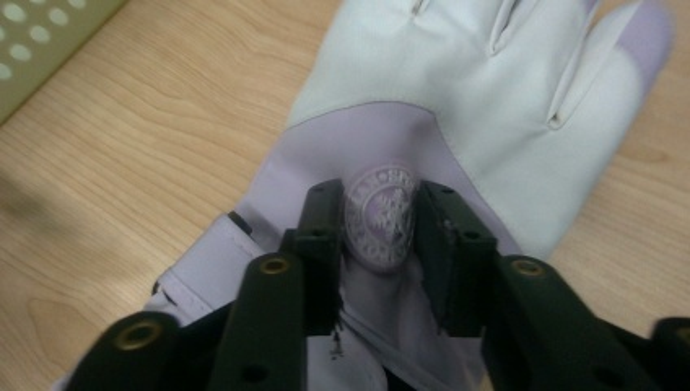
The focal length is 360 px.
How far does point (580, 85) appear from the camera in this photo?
0.107 m

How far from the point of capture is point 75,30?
0.220 meters

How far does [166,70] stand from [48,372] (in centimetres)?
17.0

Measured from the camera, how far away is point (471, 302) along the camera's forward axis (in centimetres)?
7.4

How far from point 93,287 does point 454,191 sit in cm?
18.2

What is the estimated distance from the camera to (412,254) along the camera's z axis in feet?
0.312

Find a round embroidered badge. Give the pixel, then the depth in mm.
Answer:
[378,214], 92 mm

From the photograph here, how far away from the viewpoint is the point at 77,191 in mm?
194

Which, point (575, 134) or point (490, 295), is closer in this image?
point (490, 295)

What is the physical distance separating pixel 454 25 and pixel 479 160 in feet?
0.137

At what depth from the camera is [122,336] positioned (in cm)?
5.5

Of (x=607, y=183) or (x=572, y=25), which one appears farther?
(x=607, y=183)

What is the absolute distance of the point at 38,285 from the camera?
0.585ft

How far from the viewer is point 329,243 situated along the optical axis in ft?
0.235

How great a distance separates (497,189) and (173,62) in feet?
0.680

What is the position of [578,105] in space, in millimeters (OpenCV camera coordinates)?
(69, -27, 104)

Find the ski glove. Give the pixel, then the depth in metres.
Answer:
[456,121], 0.104 metres

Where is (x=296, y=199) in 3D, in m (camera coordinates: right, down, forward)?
(-0.015, 0.001, 0.112)

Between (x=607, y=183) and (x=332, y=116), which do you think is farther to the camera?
(x=607, y=183)
